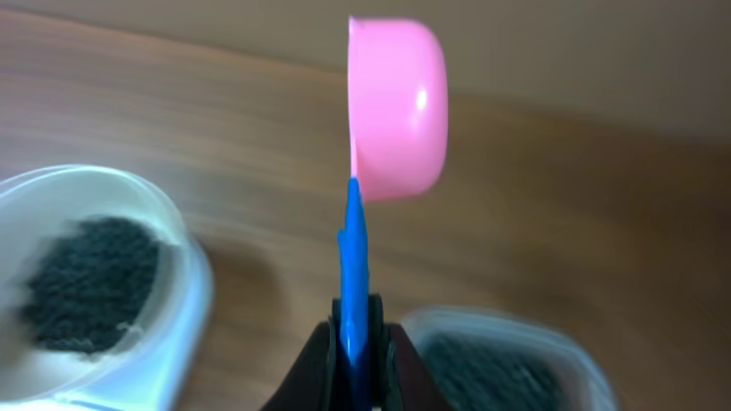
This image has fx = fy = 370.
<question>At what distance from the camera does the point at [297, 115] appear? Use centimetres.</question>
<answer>44.5 cm.</answer>
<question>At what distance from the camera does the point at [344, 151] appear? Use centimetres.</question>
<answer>42.7 cm.</answer>
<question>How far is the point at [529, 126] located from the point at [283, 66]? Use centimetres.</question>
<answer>31.9 cm.</answer>
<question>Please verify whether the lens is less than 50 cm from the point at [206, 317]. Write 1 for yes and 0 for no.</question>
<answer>1</answer>
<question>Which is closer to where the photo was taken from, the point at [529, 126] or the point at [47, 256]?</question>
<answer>The point at [47, 256].</answer>
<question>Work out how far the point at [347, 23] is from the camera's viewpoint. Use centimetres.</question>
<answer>42.1 cm.</answer>
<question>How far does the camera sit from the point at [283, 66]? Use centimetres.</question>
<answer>47.6 cm.</answer>
